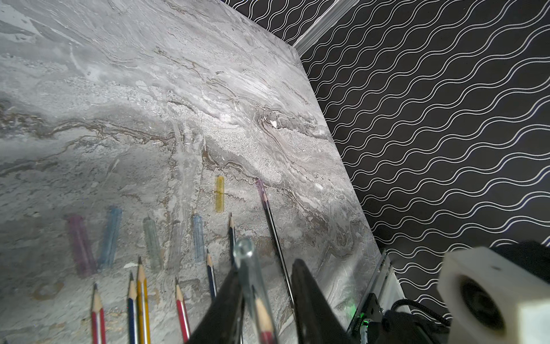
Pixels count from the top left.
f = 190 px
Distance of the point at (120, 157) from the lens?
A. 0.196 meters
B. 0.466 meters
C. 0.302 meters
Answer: A
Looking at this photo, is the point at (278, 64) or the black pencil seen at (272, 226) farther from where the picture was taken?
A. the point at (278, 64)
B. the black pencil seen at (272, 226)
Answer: A
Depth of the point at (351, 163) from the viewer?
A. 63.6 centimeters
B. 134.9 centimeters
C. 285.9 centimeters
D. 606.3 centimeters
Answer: A
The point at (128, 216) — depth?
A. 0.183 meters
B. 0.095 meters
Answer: A
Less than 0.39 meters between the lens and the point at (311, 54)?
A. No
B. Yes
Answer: A
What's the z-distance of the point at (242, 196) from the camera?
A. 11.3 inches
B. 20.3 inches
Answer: A
